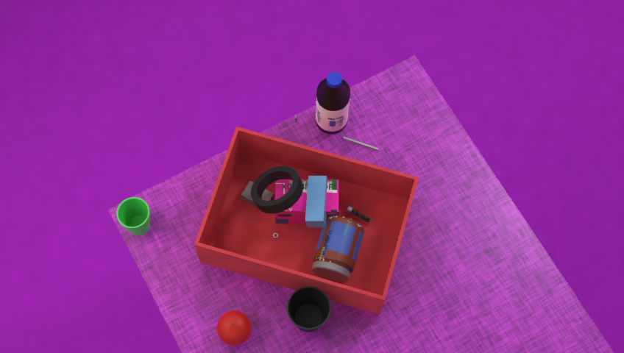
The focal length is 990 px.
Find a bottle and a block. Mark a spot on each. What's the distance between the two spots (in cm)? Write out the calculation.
Bottle: pixel (332, 104), depth ≈ 199.1 cm
Block: pixel (316, 201), depth ≈ 196.2 cm
Offset in the image plane ≈ 19.9 cm
Depth offset = 199.1 − 196.2 = 2.9 cm
Total distance = √(offset in the image plane² + depth offset²) = √(19.9² + 2.9²) = 20.1 cm
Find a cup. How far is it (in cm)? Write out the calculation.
Pixel: (134, 215)
Opposite edges: (122, 202), (148, 228)
Span in pixels = √((148 − 122)² + (228 − 202)²) = 37 px
Actual span ≈ 7.5 cm
Depth = focal length × actual span / span in pixels = 990 × 7.5 / 37 = 200.7 cm
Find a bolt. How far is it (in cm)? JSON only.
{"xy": [356, 213], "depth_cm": 204.2}
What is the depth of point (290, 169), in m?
1.962
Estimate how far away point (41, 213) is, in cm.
278.5
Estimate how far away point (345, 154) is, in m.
2.107
